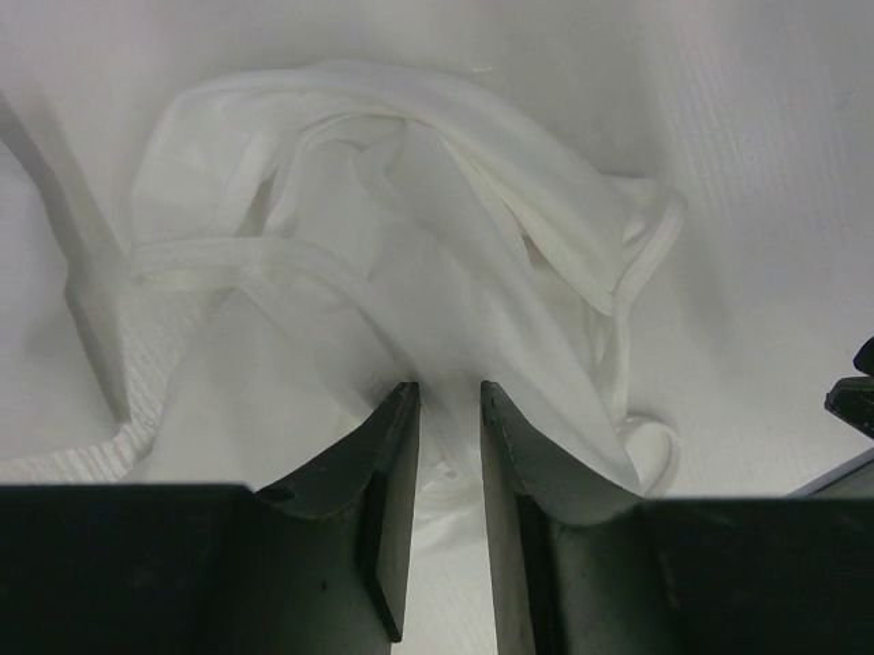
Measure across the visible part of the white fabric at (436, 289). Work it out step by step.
True span ~ 17.6 cm
Edges: (133, 257), (629, 310)
Span in pixels = sqrt((629 - 133)**2 + (310 - 257)**2) = 499 px
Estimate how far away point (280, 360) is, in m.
0.153
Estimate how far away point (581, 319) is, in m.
0.218
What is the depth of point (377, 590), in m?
0.084
